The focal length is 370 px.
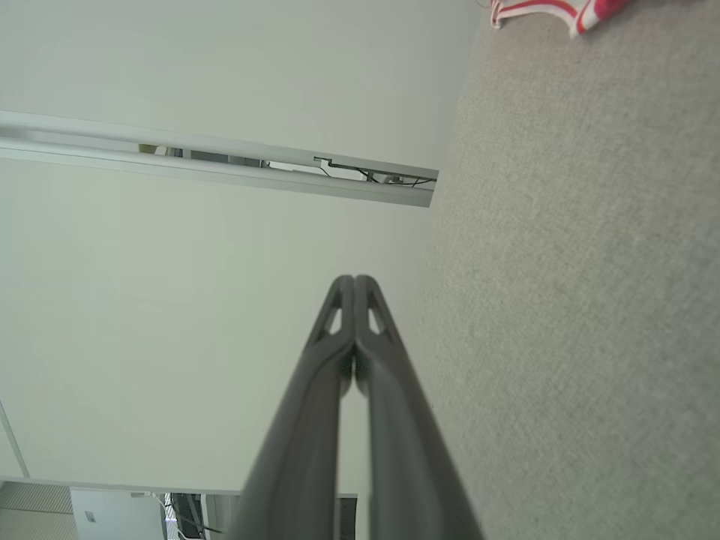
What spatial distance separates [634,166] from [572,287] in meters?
0.057

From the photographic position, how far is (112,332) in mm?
815

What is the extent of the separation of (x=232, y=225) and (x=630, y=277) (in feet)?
2.366

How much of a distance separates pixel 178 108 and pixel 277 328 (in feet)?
1.593

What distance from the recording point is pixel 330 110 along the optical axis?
2.286 ft

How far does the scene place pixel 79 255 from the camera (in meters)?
0.738

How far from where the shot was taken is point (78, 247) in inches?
28.82

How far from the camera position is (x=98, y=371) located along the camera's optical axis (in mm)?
850

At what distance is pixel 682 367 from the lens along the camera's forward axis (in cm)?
12.1

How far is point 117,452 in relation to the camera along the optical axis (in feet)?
3.141

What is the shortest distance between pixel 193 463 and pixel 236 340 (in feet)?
1.507

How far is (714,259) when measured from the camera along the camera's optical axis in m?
0.117

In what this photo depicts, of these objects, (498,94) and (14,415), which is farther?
(14,415)

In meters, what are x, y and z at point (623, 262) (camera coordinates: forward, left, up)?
(0.150, -0.109, 0.003)

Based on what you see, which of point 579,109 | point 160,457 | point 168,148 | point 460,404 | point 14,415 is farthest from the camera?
point 160,457

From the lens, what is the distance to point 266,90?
669 millimetres

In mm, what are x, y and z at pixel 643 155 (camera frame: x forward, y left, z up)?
(148, -114, 46)

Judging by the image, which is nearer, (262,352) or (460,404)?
(460,404)

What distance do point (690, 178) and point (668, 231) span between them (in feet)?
0.063

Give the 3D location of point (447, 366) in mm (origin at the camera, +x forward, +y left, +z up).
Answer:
(291, -70, -78)

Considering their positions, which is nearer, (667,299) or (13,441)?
(667,299)

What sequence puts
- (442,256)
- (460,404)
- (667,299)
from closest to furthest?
1. (667,299)
2. (460,404)
3. (442,256)

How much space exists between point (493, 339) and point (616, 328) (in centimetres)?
8.8
